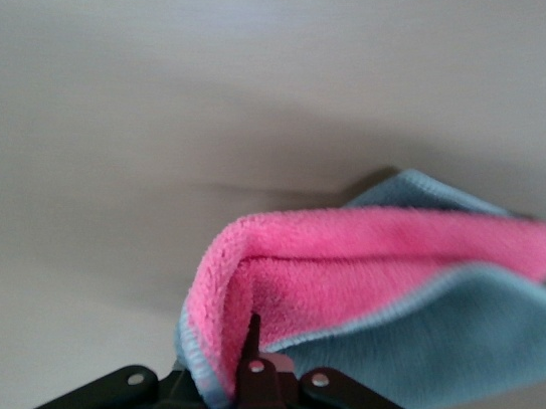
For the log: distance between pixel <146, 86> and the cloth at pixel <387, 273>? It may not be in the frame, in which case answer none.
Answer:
around 13.6 centimeters
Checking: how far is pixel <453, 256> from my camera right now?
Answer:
around 17.0 centimeters
